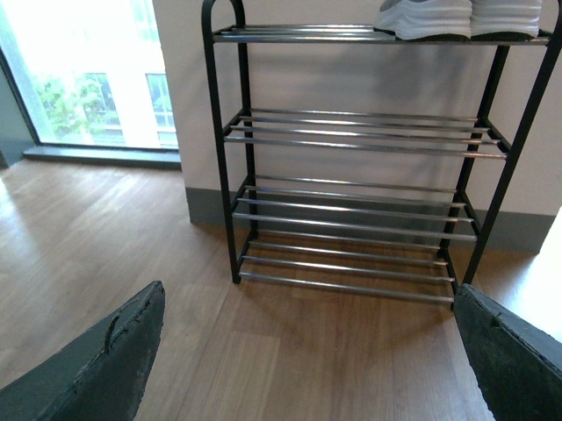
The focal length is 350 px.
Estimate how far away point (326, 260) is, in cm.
89.4
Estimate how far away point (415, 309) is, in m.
0.76
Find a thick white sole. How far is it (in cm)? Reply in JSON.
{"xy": [493, 15], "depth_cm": 43.7}
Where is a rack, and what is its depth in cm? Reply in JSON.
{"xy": [391, 256], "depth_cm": 88.6}
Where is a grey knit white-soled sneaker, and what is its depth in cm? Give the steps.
Location: (414, 19)
Endpoints: (377, 20), (470, 20)
Size in the image = 470 - 377 = 93 px
Actual size ≈ 13.1 cm
Depth = focal length × actual size / size in the image = 350 × 13.1 / 93 = 49.3 cm
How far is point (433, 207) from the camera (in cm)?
87.7
